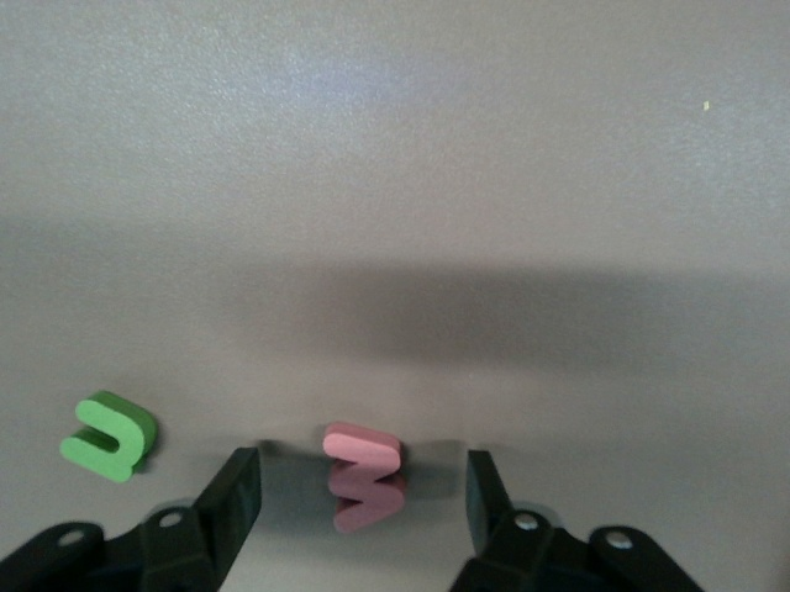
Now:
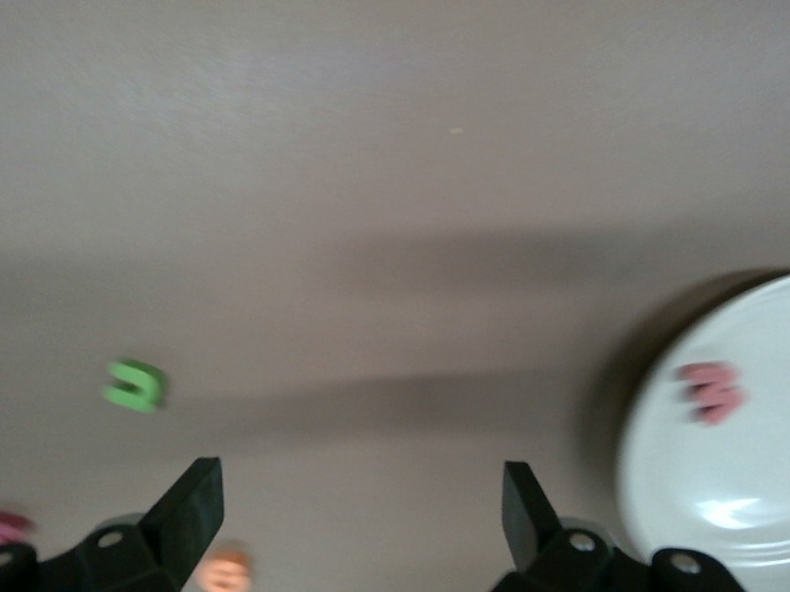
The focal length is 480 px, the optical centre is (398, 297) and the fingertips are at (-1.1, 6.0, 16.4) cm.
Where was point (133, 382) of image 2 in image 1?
[107, 431]
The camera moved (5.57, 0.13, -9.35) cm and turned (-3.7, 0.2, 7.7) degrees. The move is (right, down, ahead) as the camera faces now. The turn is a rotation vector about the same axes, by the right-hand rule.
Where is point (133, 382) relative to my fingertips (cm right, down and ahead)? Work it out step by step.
Same point in image 1: (107, 431)
Lens distortion: small
Corrected for the turn = (107, 431) rotated by (3.7, -0.2, -7.7) degrees = (128, 435)
Shift in y = 435 − 382 = 53 px
Pixels from centre = 435 − 297 = 138 px
Depth = (focal length × move down − pixels from centre × move ahead) ÷ shift = (480 × 0.13 − 138 × (-9.35)) ÷ 53 = (62.4 − (-1290.3)) ÷ 53 = 1352.7 ÷ 53 = 25.5 cm
Right of the camera = (x − centre x) × depth ÷ focal length = (133 − 398) × 25.5 ÷ 480 = -14.1 cm
Down from the camera = (y − centre y) × depth ÷ focal length = (382 − 297) × 25.5 ÷ 480 = 4.5 cm
From the fingertips = (right, down, depth) − fingertips = (-14.1, 4.5, 25.5) − (-1.1, 6.0, 16.4) = (-13.0, -1.5, 9.1) cm
Would the fingertips close on that exact spot? no
